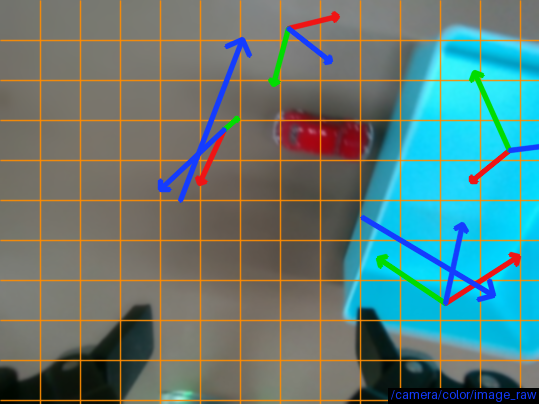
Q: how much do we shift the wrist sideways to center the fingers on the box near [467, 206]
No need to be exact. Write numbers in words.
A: ten inches to the right
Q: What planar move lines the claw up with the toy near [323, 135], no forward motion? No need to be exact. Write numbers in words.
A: two inches to the right, four inches up
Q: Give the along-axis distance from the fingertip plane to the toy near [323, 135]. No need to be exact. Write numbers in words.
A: ten inches
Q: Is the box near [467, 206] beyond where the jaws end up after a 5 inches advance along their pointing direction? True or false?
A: true
